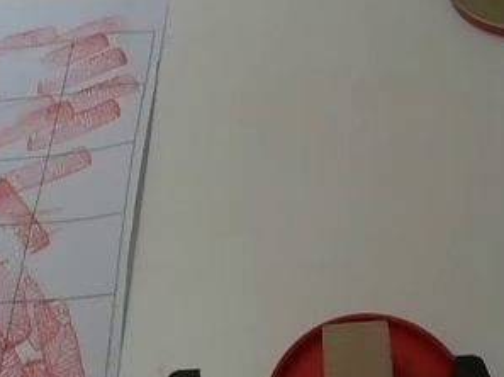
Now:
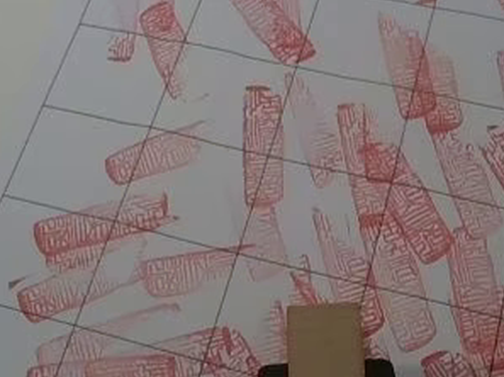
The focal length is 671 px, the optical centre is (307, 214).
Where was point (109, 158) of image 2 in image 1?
out of view
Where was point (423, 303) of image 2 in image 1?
out of view
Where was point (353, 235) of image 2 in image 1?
out of view
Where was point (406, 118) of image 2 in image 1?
out of view
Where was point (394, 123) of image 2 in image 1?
out of view
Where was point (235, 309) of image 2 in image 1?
out of view
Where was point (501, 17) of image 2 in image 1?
out of view
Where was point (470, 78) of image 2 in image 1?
out of view
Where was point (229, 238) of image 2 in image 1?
out of view
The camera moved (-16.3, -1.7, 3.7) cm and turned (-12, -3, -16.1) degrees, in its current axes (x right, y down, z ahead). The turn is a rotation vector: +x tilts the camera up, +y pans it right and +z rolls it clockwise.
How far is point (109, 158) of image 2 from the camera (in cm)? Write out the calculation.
In image 1: out of view, so can't triangulate
Estimated depth ≈ 21.1 cm
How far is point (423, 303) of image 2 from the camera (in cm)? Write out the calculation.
In image 1: out of view, so can't triangulate
Estimated depth ≈ 19.1 cm
